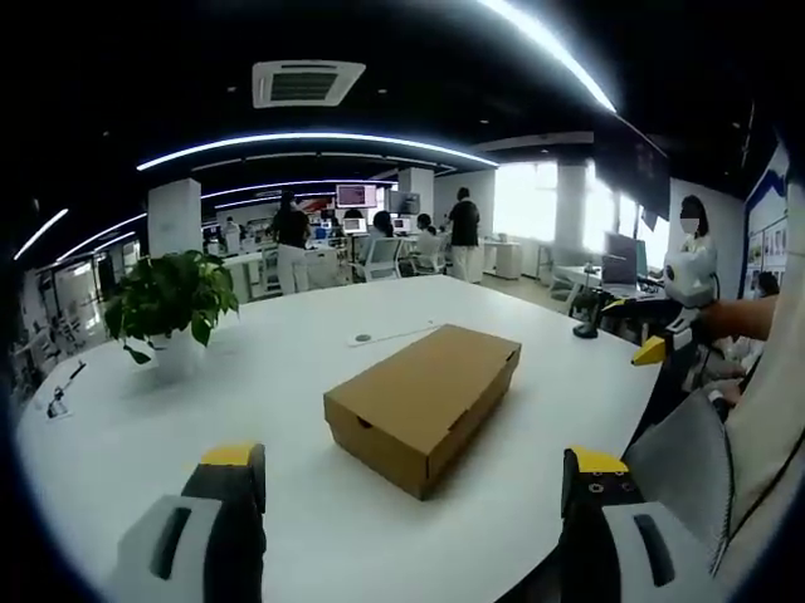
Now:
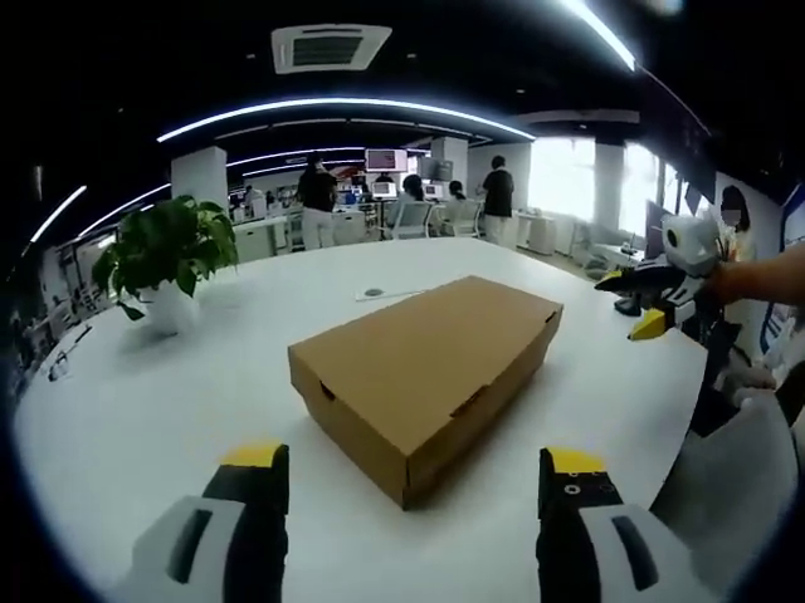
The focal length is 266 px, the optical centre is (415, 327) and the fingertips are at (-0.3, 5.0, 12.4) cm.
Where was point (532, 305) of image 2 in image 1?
[498, 346]
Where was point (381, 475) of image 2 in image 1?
[401, 476]
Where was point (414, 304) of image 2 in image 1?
[408, 355]
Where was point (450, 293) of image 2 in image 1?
[435, 342]
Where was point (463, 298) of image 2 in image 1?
[445, 345]
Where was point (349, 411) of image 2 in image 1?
[382, 433]
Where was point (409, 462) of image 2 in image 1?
[428, 460]
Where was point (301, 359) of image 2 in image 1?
[337, 402]
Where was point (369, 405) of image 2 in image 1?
[396, 428]
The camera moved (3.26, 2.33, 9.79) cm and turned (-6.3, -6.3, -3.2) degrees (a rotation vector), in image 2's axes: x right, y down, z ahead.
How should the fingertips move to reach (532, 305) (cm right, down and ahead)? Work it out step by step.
In image 1: (498, 346)
Lens distortion: too large to triangulate
Depth ≈ 30.8 cm
Right of the camera ≈ 14.6 cm
Down from the camera ≈ -2.8 cm
From the fingertips = (right, down, depth) - fingertips = (14.6, -2.8, 30.8) - (-0.3, 5.0, 12.4) = (14.9, -7.8, 18.4) cm
Is that point where the fingertips would close? no
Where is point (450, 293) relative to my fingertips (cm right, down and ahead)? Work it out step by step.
In image 1: (435, 342)
Lens distortion: small
Without the rotation = (435, 342) rotated by (6.3, 6.3, 3.2) degrees = (465, 315)
Disparity in y = 315 - 293 = 22 px
Pixels from centre = 315 - 327 = -12 px
Depth = (focal length × move down - pixels from centre × move ahead) / disparity = (266 × 2.33 - (-12) × 9.79) / 22 = (619.78 - (-117.48)) / 22 = 737.26 / 22 = 33.5 cm
Right of the camera = (x - centre x) × depth / focal length = (450 - 415) × 33.5 / 266 = 4.4 cm
Down from the camera = (y - centre y) × depth / focal length = (293 - 327) × 33.5 / 266 = -4.3 cm
From the fingertips = (right, down, depth) - fingertips = (4.4, -4.3, 33.5) - (-0.3, 5.0, 12.4) = (4.7, -9.3, 21.1) cm
Is that point where the fingertips would close? no
